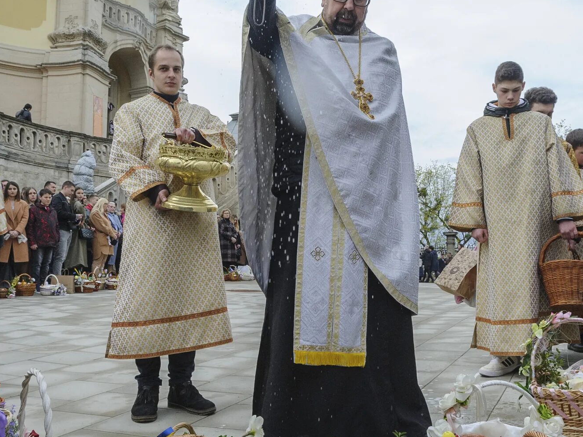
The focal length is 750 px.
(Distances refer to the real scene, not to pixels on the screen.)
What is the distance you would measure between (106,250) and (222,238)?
286cm

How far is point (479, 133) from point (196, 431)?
278 centimetres

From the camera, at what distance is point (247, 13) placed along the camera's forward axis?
322 cm

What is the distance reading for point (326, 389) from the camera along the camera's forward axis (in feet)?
10.2

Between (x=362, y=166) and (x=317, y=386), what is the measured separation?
931 mm

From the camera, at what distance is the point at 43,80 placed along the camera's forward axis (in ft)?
71.5

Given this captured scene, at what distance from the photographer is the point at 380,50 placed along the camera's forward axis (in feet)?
11.3

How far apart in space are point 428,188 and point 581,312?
41.4 meters

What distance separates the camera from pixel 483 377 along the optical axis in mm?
5015

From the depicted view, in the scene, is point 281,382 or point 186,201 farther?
point 186,201

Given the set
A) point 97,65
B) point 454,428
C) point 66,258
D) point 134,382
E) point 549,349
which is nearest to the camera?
point 454,428

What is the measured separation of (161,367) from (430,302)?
7.39m

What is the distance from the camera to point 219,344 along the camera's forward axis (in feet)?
13.7

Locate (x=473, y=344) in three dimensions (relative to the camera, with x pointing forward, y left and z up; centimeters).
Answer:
(523, -125, -86)

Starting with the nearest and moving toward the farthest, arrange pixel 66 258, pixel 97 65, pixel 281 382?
pixel 281 382 < pixel 66 258 < pixel 97 65

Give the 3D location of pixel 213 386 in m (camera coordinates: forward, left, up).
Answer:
(5.01, 0.50, -1.08)

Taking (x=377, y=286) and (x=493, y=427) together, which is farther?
(x=377, y=286)

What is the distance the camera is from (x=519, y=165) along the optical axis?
504cm

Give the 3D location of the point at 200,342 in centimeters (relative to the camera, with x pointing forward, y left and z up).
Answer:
(415, 49, -66)

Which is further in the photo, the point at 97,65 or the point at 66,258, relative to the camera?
the point at 97,65

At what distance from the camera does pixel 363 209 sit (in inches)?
125

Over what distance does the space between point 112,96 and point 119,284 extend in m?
23.6

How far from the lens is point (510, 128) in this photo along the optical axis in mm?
5085
